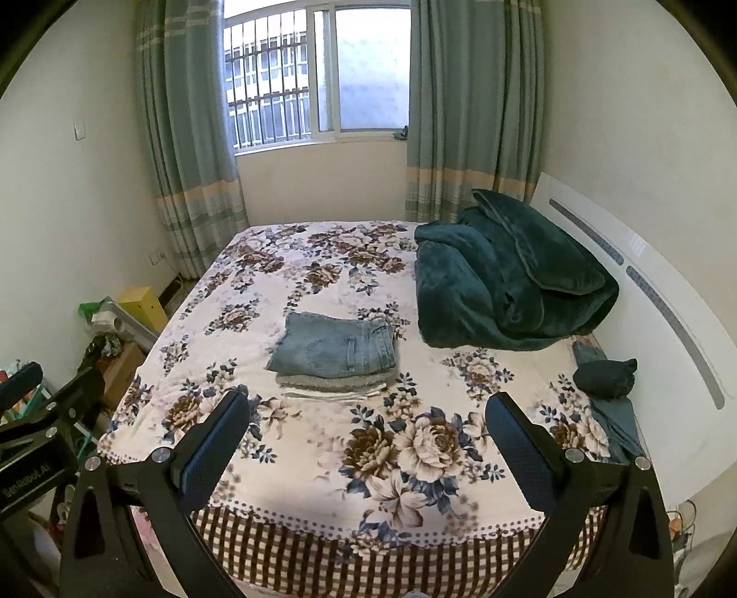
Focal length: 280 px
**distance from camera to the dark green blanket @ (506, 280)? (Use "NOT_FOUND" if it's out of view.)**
Somewhere near 0.87 m.

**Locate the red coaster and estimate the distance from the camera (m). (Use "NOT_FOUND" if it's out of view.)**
NOT_FOUND

